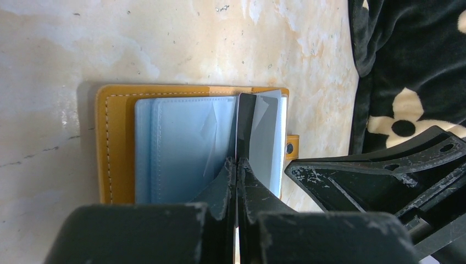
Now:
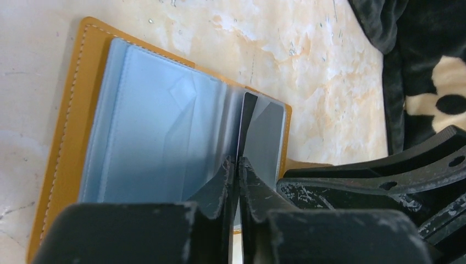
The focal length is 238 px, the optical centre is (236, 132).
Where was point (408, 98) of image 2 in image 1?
[371, 118]
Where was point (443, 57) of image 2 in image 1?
[404, 89]
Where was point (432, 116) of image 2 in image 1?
[387, 136]
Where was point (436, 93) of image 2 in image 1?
[393, 117]
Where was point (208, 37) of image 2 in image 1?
[270, 16]
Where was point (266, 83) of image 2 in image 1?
[293, 71]
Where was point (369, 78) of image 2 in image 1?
[348, 93]
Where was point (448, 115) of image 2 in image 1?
[399, 136]
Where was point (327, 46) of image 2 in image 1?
[331, 56]
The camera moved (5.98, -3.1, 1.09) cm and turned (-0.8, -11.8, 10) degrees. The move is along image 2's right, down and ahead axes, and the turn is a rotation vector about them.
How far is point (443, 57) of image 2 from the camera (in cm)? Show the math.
Match in image 1: (404, 89)
Lens distortion: small
With the camera's turn undone = (404, 89) rotated by (0.8, 11.8, -10) degrees = (479, 38)
Disparity in x = 479 - 443 = 36 px
Pixels from centre = 479 - 236 = 243 px
Depth = (focal length · move right - pixels from centre · move ahead) / disparity = (238 · 5.98 - 243 · 1.09) / 36 = (1423.24 - 264.87) / 36 = 1158.37 / 36 = 32.2 cm
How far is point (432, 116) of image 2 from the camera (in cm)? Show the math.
Match in image 1: (387, 136)
Lens distortion: small
With the camera's turn undone = (387, 136) rotated by (0.8, 11.8, -10) degrees = (465, 97)
Disparity in x = 465 - 432 = 33 px
Pixels from centre = 465 - 236 = 229 px
Depth = (focal length · move right - pixels from centre · move ahead) / disparity = (238 · 5.98 - 229 · 1.09) / 33 = (1423.24 - 249.61) / 33 = 1173.63 / 33 = 35.6 cm
